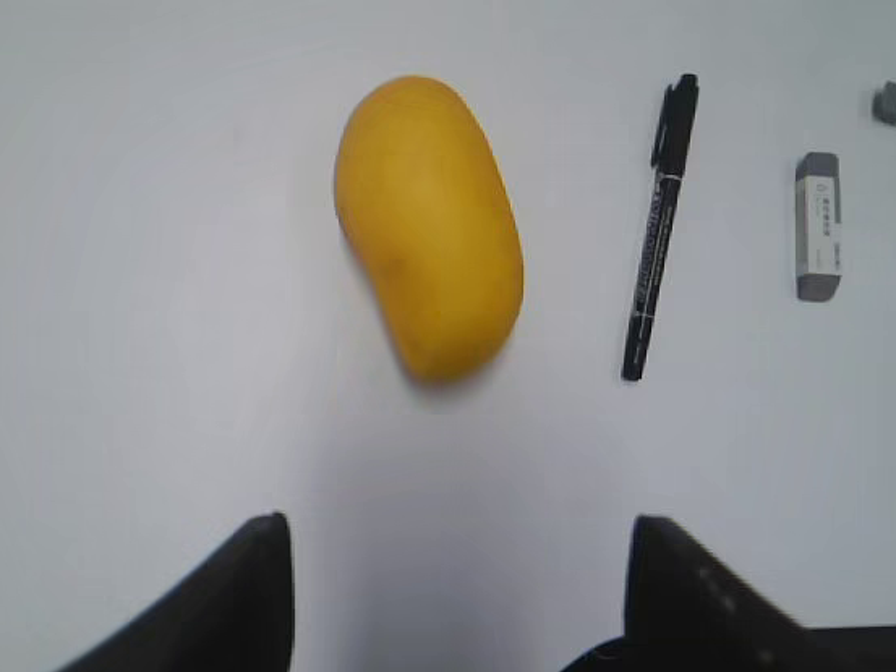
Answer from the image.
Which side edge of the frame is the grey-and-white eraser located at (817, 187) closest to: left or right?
right
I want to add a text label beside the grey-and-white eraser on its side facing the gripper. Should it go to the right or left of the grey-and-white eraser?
left
